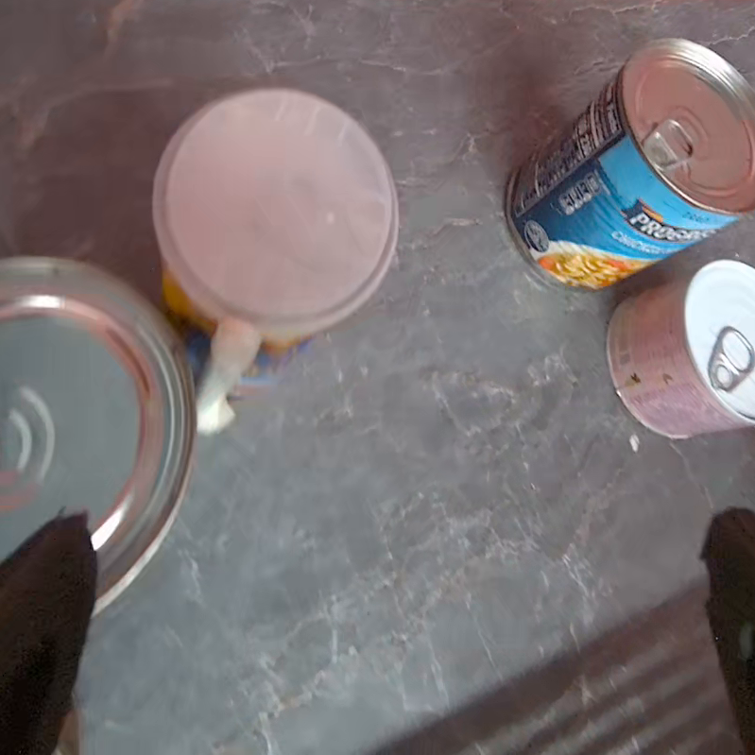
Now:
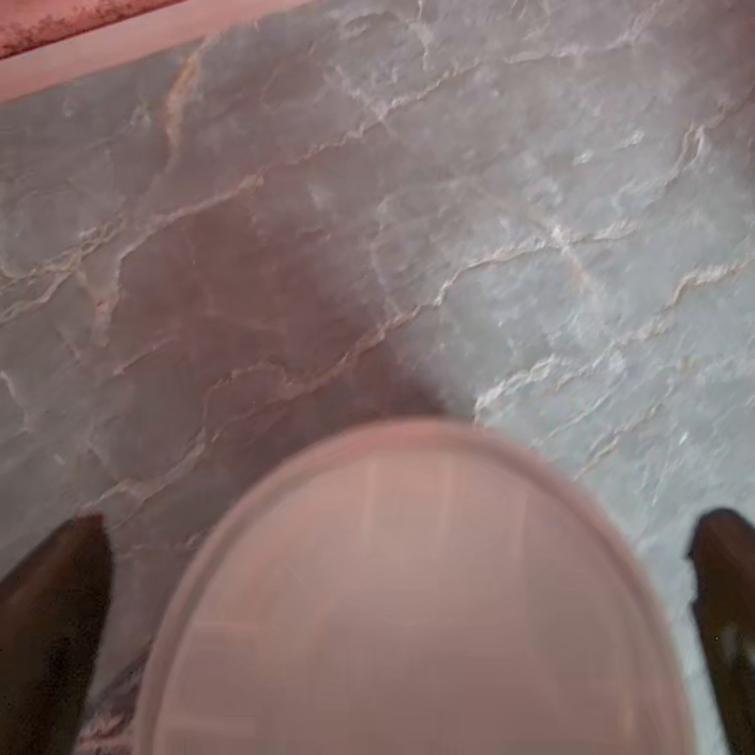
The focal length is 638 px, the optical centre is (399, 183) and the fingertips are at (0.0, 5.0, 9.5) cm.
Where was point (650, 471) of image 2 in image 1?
[401, 329]
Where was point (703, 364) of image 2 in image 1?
[447, 272]
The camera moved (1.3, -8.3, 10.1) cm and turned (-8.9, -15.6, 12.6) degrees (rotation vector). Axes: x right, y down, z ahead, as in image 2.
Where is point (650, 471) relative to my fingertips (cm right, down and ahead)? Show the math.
Same point in image 1: (401, 329)
Lens distortion: small
With the camera's turn undone = (401, 329) rotated by (8.9, 15.6, -12.6) degrees = (598, 208)
Shift in y = 208 - 471 = -263 px
Pixels from centre = 208 - 183 = 25 px
Depth = (focal length * move down - pixels from centre * move ahead) / shift = (638 * (-8.3) - 25 * 10.1) / (-263) = (-5295.4 - 252.5) / (-263) = -5547.9 / (-263) = 21.1 cm
Right of the camera ≈ 8.3 cm
Down from the camera ≈ 8.9 cm
Offset = (right, down, depth) - fingertips = (8.3, 8.9, 21.1) - (0.0, 5.0, 9.5) = (8.3, 3.9, 11.6) cm
Between the fingers? no
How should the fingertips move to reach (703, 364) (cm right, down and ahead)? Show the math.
Same point in image 1: (447, 272)
Lens distortion: small
With the camera's turn undone = (447, 272) rotated by (8.9, 15.6, -12.6) degrees = (636, 142)
Shift in y = 142 - 364 = -222 px
Pixels from centre = 142 - 183 = -41 px
Depth = (focal length * move down - pixels from centre * move ahead) / shift = (638 * (-8.3) - (-41) * 10.1) / (-222) = (-5295.4 - (-414.1)) / (-222) = -4881.3 / (-222) = 22.0 cm
Right of the camera ≈ 10.5 cm
Down from the camera ≈ 5.8 cm
Offset = (right, down, depth) - fingertips = (10.5, 5.8, 22.0) - (0.0, 5.0, 9.5) = (10.5, 0.8, 12.5) cm
Between the fingers? no
